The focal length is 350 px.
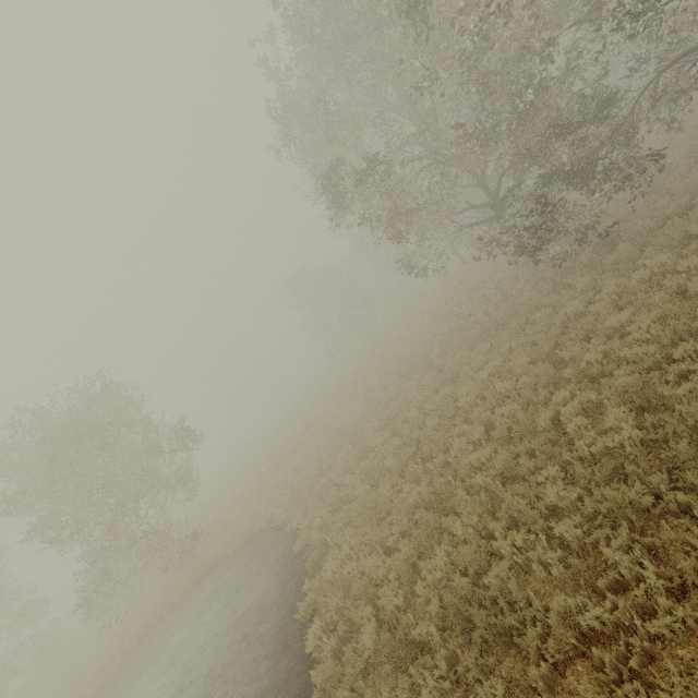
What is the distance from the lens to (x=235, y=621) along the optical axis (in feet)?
36.3

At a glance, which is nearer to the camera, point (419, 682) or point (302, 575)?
point (419, 682)

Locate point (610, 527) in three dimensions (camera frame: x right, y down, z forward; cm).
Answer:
(384, 262, 514)

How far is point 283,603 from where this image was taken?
987cm

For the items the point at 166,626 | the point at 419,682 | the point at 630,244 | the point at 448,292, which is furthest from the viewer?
the point at 448,292

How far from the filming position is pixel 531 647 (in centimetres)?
451

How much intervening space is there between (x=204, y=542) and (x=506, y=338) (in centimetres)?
1960

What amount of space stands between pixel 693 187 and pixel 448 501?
13.4 m

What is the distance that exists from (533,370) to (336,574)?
7271 millimetres

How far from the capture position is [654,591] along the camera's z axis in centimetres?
395

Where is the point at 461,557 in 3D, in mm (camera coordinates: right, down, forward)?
(1986, 3675, 6141)

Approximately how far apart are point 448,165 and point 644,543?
52.1ft

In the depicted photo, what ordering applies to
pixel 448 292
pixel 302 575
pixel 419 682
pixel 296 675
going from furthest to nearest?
pixel 448 292
pixel 302 575
pixel 296 675
pixel 419 682

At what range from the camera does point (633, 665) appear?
3742 millimetres

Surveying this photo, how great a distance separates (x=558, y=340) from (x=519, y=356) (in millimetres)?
1116

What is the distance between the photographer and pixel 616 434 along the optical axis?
574 centimetres

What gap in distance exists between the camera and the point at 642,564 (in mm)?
4473

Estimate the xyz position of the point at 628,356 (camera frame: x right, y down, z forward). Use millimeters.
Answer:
(5699, 144, 7109)

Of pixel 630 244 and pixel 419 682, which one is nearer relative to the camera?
pixel 419 682

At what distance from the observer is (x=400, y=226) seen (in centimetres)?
1479

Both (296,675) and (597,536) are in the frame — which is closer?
(597,536)

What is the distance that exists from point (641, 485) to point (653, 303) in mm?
5184
